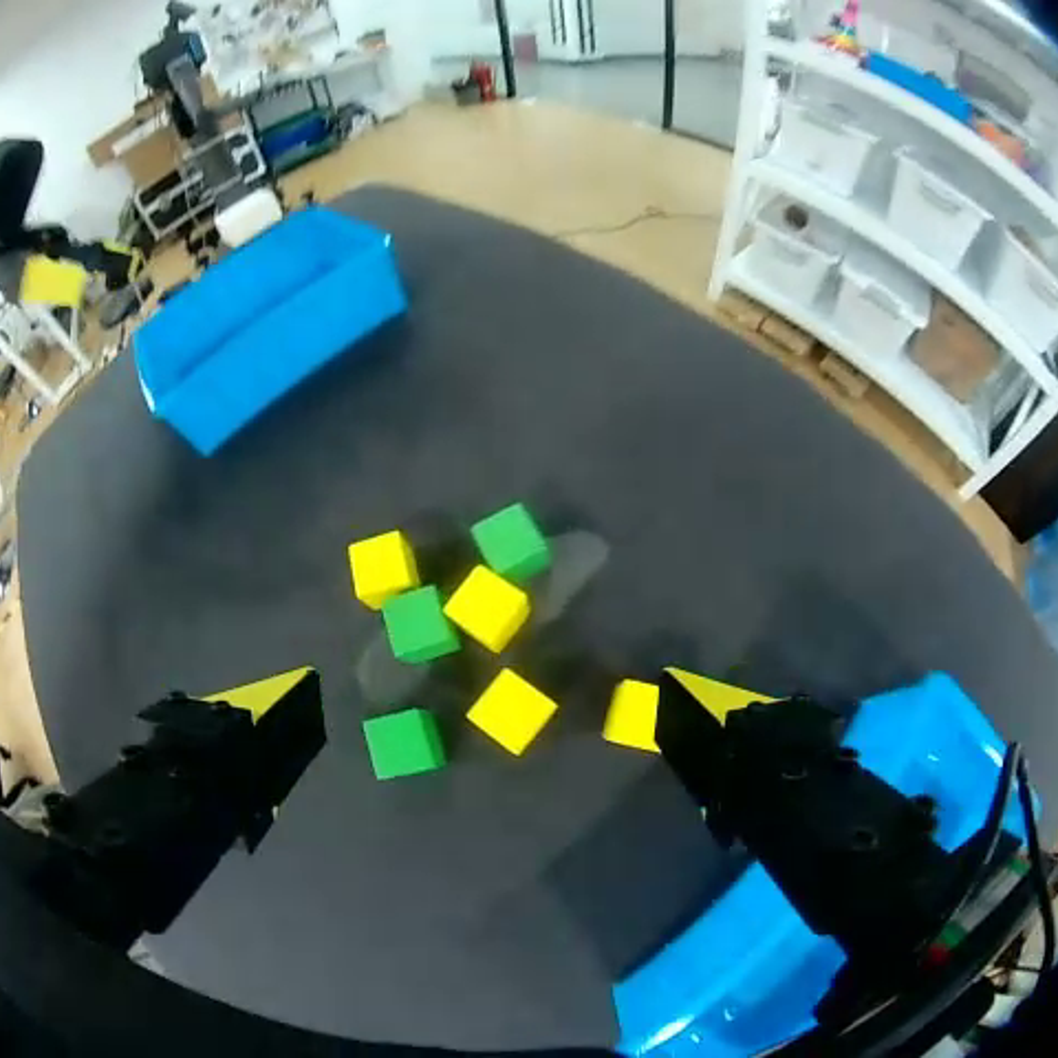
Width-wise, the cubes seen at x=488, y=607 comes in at four centimetres.
